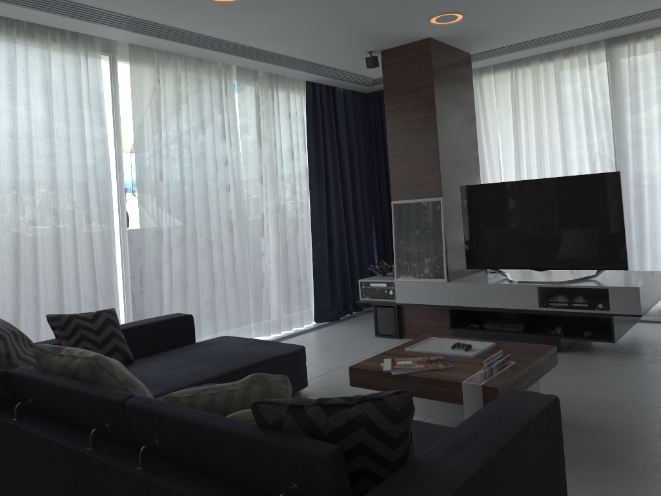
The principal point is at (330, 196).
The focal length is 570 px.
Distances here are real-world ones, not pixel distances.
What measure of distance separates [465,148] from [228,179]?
214cm

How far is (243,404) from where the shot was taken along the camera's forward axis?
1741 millimetres

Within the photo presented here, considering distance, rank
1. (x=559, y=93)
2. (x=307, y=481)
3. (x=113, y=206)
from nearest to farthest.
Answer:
(x=307, y=481), (x=113, y=206), (x=559, y=93)

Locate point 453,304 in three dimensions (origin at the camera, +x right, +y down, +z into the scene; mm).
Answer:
(1001, 874, 4642)

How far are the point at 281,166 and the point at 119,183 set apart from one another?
172cm

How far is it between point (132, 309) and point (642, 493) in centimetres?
367

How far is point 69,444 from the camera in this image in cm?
187

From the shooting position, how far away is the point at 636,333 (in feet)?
15.1

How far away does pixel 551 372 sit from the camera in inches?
147

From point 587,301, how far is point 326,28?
2.77m

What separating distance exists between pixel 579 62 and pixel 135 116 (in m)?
4.08

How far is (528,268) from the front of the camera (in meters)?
4.45

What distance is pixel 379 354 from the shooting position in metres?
3.14

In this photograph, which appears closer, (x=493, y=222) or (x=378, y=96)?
(x=493, y=222)

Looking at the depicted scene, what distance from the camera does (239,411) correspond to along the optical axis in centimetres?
161

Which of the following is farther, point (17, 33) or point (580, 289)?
point (580, 289)

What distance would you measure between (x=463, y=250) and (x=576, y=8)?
2121mm

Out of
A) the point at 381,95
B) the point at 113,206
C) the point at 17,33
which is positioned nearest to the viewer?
the point at 17,33

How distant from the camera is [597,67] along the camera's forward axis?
212 inches

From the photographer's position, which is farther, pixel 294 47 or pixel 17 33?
pixel 294 47

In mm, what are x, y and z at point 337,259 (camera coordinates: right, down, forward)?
(82, 688, 6310)

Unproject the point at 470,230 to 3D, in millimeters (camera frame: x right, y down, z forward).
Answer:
(1170, 281, 4752)

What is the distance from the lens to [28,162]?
3.84m
